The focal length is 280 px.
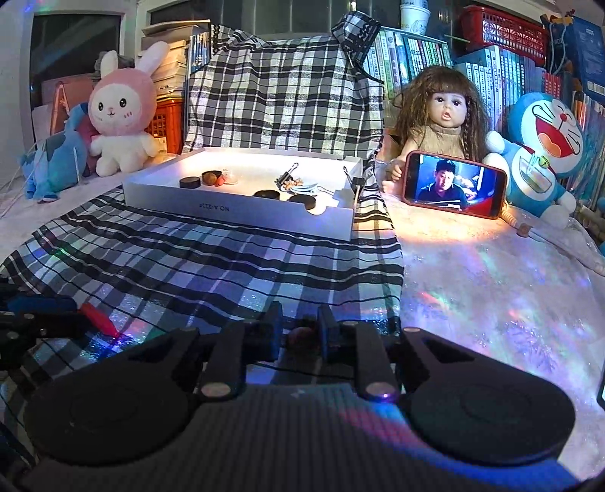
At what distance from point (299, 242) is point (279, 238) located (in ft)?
0.065

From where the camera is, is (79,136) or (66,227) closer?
(66,227)

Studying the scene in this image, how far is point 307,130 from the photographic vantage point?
482 millimetres

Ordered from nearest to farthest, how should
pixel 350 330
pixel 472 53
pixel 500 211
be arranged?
pixel 350 330, pixel 500 211, pixel 472 53

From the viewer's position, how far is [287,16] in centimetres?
66.7

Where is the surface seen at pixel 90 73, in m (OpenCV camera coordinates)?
(-0.647, -0.515, 0.577)

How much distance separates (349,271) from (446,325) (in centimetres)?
9.2

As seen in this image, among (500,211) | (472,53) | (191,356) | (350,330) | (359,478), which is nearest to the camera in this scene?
(359,478)

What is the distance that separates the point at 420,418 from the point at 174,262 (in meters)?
0.230

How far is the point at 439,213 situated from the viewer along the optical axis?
1.177ft

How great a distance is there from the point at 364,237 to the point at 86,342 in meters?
0.268

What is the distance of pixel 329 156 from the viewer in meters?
0.472

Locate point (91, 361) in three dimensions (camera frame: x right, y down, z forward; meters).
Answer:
(-0.134, 0.078, 0.133)

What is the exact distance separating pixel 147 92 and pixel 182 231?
39.1 centimetres

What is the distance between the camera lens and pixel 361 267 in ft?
0.773

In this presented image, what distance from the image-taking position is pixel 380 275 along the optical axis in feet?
0.705

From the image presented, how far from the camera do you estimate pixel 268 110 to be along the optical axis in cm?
49.5

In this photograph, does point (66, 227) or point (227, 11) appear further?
point (227, 11)

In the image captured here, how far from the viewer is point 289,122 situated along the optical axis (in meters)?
0.491

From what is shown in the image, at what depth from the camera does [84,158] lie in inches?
17.85

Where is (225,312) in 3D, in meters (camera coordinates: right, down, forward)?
(-0.051, 0.049, 0.187)

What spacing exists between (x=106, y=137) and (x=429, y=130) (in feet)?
2.113

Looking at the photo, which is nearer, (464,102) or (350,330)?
(350,330)
